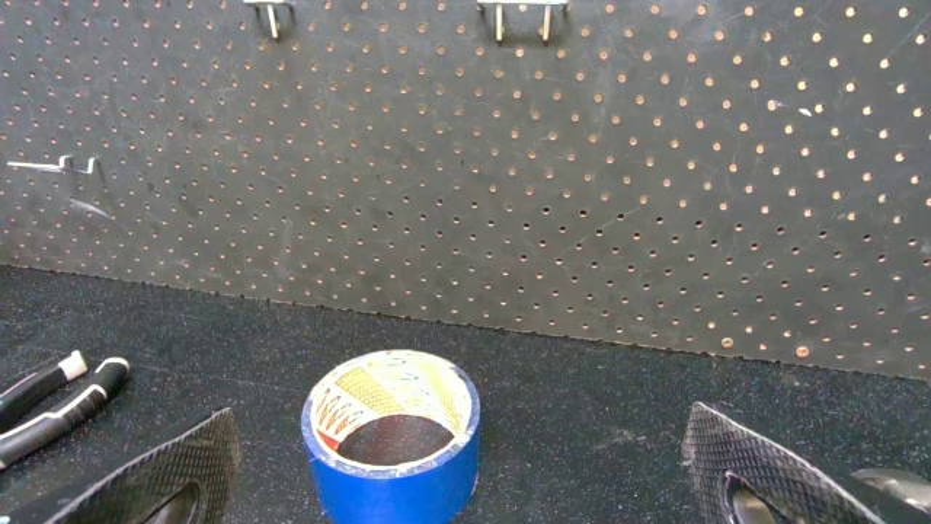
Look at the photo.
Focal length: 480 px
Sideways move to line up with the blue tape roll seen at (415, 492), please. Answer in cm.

Left 2.4 cm

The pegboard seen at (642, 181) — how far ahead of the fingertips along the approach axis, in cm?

Approximately 23.5 cm

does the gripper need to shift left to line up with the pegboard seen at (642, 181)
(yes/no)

No

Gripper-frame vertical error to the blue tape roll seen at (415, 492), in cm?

Down 12.6 cm

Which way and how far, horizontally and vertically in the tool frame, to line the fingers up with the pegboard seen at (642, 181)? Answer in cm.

Right 11.5 cm; down 2.6 cm

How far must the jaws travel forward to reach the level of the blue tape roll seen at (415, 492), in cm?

Approximately 7.3 cm

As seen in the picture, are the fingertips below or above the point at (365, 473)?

Above

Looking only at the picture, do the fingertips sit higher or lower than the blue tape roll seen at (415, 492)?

Higher

